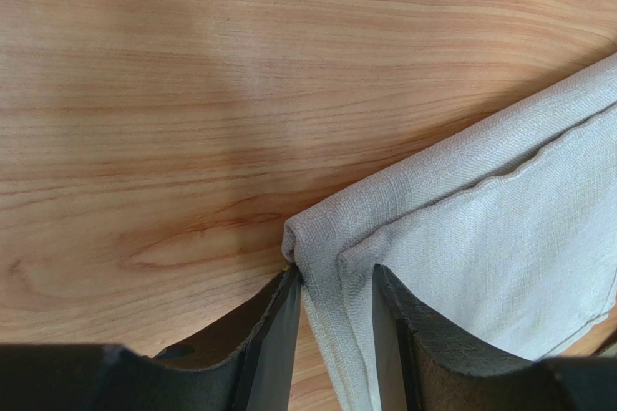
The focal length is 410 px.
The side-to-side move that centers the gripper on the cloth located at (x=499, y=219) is 8 cm to the right.
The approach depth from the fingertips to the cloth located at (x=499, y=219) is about 4 cm.
